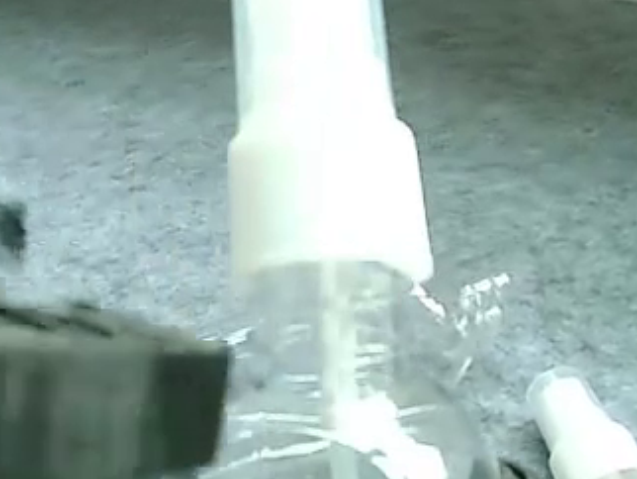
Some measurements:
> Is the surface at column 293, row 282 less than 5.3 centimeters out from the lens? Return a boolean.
false
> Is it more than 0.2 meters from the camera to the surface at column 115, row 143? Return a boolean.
true
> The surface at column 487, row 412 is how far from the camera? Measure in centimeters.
25.0 centimeters
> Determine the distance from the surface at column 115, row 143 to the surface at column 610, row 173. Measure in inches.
8.0 inches
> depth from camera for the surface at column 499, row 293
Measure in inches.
11.2 inches
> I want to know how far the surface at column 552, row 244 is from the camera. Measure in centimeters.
30.4 centimeters
